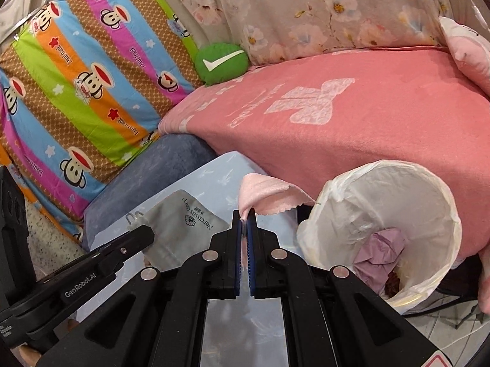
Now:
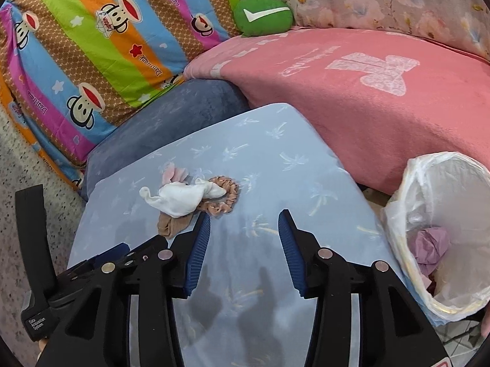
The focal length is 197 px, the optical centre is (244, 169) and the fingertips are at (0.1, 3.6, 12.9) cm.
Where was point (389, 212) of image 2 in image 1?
[298, 231]
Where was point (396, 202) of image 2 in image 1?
[304, 222]
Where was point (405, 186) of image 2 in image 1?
[318, 207]
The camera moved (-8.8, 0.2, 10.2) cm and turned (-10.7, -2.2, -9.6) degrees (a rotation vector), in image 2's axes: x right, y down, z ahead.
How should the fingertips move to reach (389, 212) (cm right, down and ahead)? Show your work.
In image 1: (298, 231)
Lens distortion: too large to triangulate
Depth ≈ 17.6 cm
Right of the camera ≈ 16.6 cm
Down from the camera ≈ 5.0 cm
From the fingertips = (right, down, depth) - fingertips = (16.6, 5.0, 17.6) - (0.1, 3.6, 12.9) = (16.5, 1.4, 4.7) cm
Between the fingers? no
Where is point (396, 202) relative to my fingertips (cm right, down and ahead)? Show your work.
In image 1: (304, 222)
Lens distortion: too large to triangulate
Depth ≈ 17.6 cm
Right of the camera ≈ 17.8 cm
Down from the camera ≈ 3.8 cm
From the fingertips = (right, down, depth) - fingertips = (17.8, 3.8, 17.6) - (0.1, 3.6, 12.9) = (17.7, 0.2, 4.7) cm
Between the fingers? no
